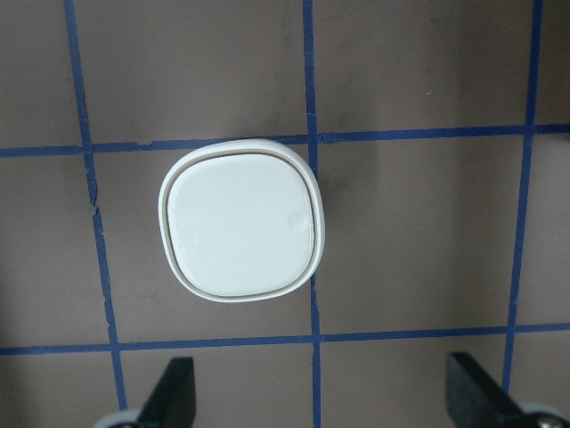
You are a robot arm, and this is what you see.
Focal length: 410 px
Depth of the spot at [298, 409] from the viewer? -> 52.0 centimetres
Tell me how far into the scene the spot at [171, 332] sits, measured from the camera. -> 49.3 centimetres
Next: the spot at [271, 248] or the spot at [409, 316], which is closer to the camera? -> the spot at [271, 248]
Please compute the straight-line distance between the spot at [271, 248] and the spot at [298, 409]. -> 28.9 centimetres
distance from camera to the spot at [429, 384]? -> 51.5 centimetres
